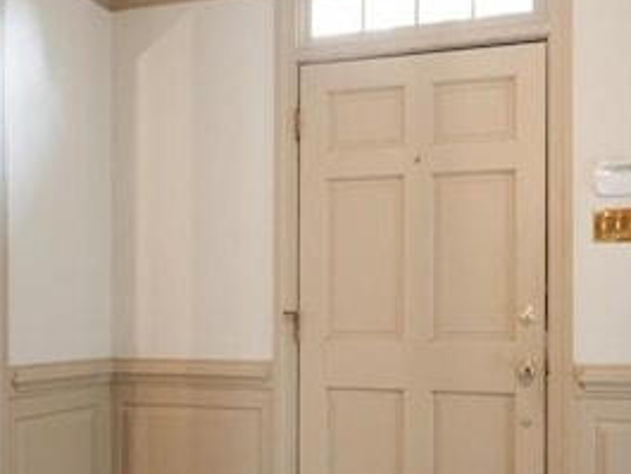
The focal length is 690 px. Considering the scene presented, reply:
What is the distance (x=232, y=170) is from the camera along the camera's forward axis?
290cm

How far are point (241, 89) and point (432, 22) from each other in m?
0.81

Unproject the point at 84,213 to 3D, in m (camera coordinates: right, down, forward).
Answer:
(-0.92, -0.08, 2.96)

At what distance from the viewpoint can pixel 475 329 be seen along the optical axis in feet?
8.10

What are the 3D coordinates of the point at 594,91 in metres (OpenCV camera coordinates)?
(0.99, -0.51, 2.41)

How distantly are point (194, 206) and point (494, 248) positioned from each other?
1.25m

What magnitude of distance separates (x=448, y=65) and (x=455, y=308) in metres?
0.91

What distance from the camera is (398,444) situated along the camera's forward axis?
2537mm

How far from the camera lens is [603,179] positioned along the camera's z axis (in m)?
2.35

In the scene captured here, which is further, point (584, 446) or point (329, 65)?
point (329, 65)

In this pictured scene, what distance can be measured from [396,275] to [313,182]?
19.7 inches

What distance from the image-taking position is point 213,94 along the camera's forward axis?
2977 mm

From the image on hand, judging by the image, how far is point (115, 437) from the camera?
2.97m

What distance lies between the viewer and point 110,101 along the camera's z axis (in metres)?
3.15

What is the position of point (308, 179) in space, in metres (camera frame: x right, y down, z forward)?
(-0.01, -0.21, 2.78)

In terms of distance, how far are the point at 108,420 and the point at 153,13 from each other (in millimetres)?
1724

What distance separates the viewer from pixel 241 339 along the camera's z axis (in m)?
2.80

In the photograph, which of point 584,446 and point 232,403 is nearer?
point 584,446

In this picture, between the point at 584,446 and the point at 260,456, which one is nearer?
the point at 584,446

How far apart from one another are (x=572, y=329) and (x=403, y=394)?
0.67 m

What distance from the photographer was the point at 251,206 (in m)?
2.85
